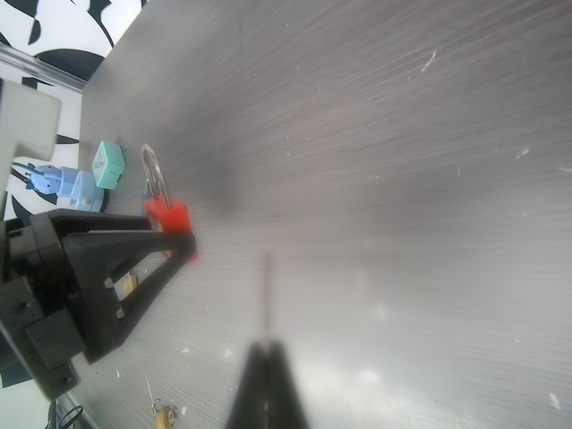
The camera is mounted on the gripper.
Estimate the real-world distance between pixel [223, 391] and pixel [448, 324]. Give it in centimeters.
20.8cm
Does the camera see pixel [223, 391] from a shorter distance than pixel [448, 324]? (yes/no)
No
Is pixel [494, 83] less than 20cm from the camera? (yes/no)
Yes
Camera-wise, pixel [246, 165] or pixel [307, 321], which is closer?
Pixel [307, 321]
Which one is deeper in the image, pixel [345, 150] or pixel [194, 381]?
Pixel [194, 381]
